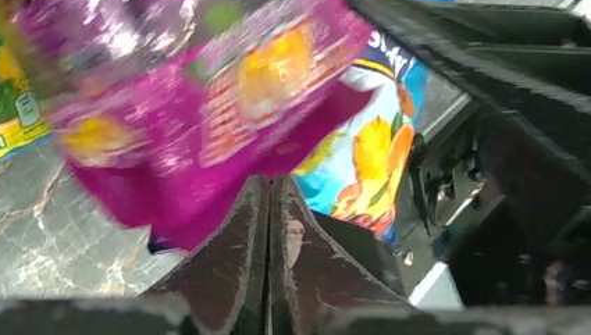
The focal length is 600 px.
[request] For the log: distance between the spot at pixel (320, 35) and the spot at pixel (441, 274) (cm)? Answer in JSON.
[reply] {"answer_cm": 33.6}
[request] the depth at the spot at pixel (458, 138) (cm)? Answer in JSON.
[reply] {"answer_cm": 48.7}
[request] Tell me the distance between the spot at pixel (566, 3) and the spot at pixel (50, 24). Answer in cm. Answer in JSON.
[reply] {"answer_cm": 64.1}
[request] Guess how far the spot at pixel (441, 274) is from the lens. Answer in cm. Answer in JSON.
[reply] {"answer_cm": 51.4}
